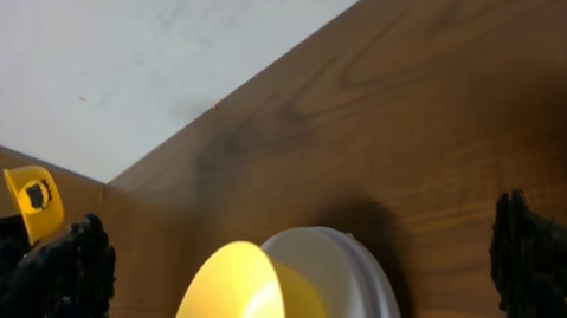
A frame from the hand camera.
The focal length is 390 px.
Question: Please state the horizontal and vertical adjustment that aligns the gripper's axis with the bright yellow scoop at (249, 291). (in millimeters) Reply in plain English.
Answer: In the gripper frame, pointing the fingers straight at the bright yellow scoop at (249, 291) calls for a shift of 29 mm left and 148 mm down.

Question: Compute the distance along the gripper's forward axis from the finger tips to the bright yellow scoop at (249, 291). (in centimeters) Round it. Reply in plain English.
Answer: Counting only the direction the gripper points, the bright yellow scoop at (249, 291) is ahead of the jaw tips by 11 cm.

